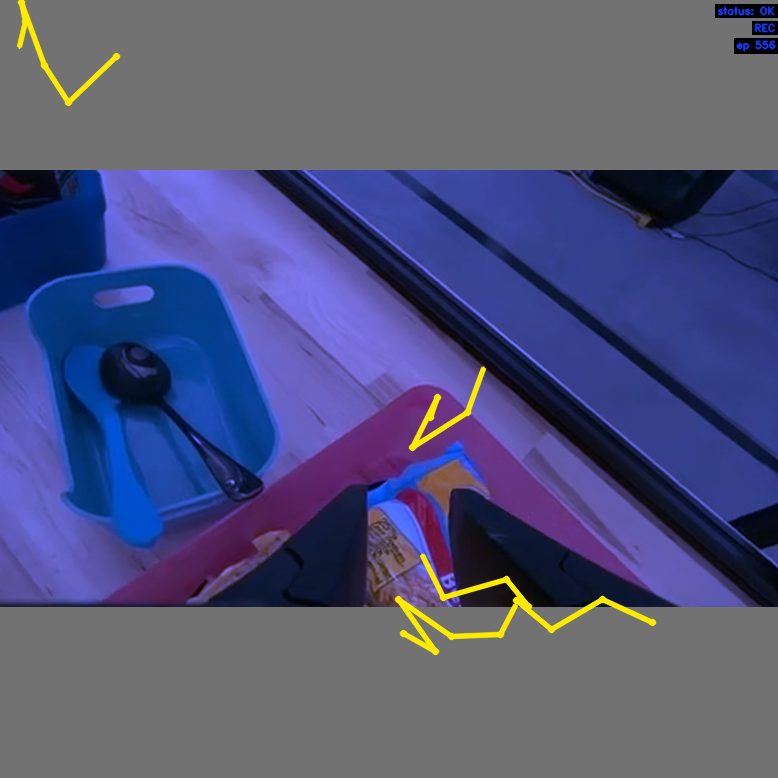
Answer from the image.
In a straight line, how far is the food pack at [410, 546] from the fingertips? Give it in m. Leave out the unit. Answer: 0.145
